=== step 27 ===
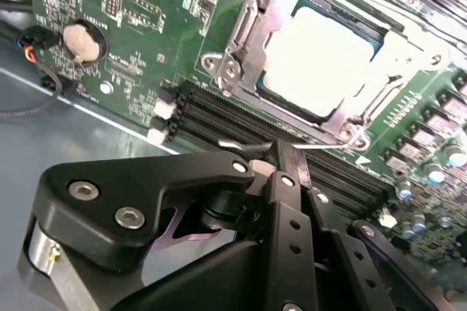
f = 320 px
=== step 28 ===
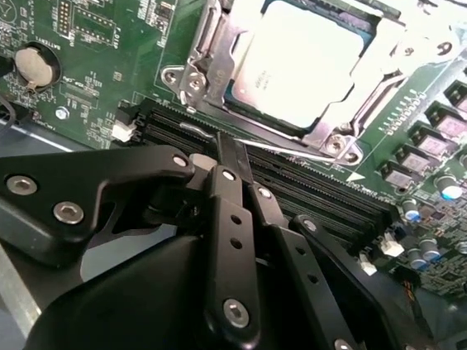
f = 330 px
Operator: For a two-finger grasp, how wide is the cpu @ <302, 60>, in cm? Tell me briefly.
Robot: Side to side, the width of the cpu @ <302, 60> is about 4 cm.
